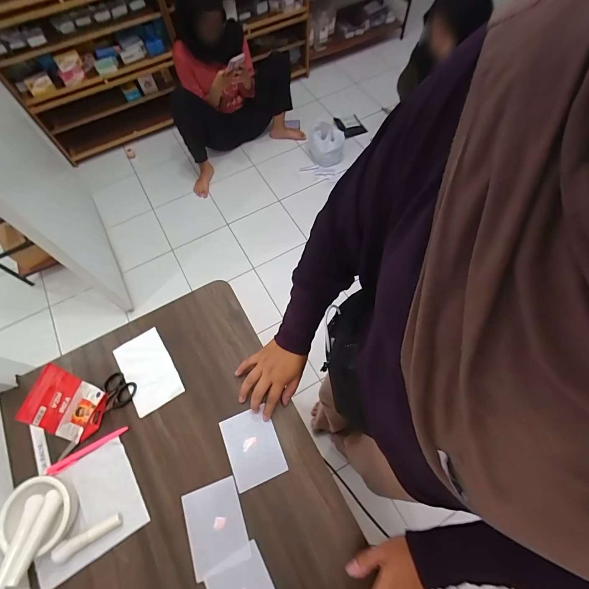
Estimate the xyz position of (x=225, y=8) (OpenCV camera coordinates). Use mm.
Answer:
(-368, -1516, 1657)

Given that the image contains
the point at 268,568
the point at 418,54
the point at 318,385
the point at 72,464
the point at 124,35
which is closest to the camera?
the point at 268,568

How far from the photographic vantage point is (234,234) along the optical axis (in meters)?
1.70

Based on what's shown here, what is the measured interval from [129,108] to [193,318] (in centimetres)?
172.8

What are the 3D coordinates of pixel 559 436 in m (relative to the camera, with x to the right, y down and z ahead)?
(0.151, 0.081, 0.178)

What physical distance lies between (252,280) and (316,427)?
708mm

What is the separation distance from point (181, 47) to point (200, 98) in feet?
0.92

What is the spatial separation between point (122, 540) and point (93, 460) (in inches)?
4.96

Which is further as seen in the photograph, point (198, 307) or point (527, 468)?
point (198, 307)

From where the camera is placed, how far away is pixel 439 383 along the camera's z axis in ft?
0.78

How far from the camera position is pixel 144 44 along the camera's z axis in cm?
163.9

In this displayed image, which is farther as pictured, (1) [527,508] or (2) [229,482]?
(2) [229,482]

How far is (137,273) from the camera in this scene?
154.5cm

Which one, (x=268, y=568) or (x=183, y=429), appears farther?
(x=183, y=429)

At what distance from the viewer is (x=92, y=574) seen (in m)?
0.45

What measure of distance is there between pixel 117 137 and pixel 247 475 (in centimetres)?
211.8

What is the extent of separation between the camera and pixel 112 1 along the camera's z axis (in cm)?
149.0

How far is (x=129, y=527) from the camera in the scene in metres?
0.47

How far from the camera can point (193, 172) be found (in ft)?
5.75

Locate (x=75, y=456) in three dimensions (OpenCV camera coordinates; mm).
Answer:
(-355, 264, 507)

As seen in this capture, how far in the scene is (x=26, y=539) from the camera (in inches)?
16.64

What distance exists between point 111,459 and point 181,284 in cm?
113.6

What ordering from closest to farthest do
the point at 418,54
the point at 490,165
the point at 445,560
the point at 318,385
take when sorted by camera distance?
the point at 490,165 → the point at 445,560 → the point at 318,385 → the point at 418,54
